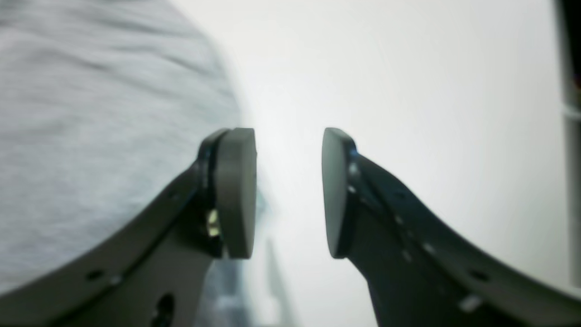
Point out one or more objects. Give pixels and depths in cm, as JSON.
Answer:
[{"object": "T-shirt", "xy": [59, 134], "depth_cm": 24.8}]

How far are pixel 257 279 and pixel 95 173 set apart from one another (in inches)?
6.11

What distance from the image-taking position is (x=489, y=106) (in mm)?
339

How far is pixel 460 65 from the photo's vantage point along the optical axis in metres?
0.341

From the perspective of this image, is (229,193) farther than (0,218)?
No

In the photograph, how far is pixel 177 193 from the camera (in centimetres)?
8.3

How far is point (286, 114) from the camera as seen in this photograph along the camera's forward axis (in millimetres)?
289

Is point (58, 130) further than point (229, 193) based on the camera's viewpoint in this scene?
Yes

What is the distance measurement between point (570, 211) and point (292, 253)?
336 mm

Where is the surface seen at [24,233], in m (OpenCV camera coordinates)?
(-0.193, 0.051, 0.229)

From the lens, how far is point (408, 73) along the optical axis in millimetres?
325

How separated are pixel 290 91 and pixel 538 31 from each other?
1.126 feet

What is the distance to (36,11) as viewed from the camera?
0.850 ft

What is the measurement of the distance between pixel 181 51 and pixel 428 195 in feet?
0.897

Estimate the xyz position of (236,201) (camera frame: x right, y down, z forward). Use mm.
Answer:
(-15, 11, 88)

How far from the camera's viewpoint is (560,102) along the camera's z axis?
0.364 m

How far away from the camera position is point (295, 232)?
27.2cm

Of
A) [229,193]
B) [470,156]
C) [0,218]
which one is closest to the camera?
[229,193]
